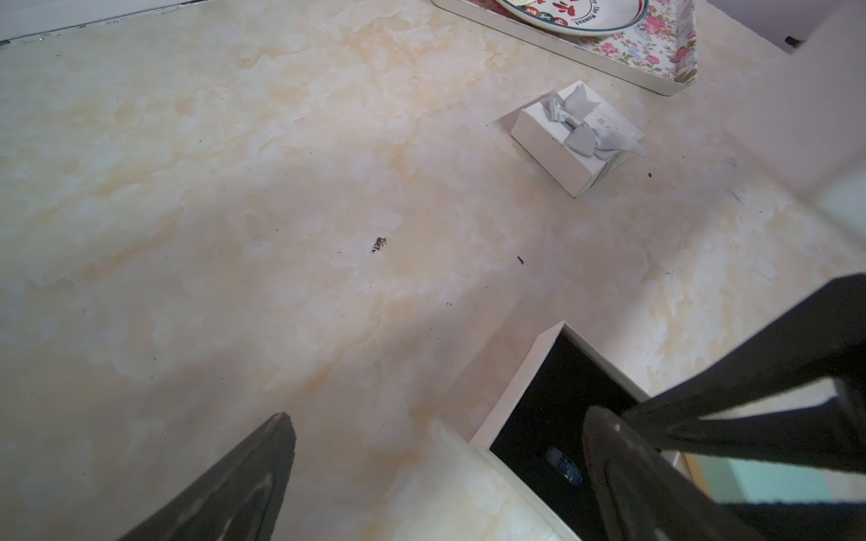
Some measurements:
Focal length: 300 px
Of the two objects the white bow box at column 539, row 134 and the floral tray at column 647, row 55, the closer one to the fingertips is the white bow box.
Along the camera's depth axis, the floral tray at column 647, row 55 relative to the grey satin bow at column 591, row 141 is farther.
Gripper direction (vertical, image) to get away from the grey satin bow at column 591, row 141: down.
To line up with the gripper, the grey satin bow at column 591, row 141 must be moved to the left in this image.
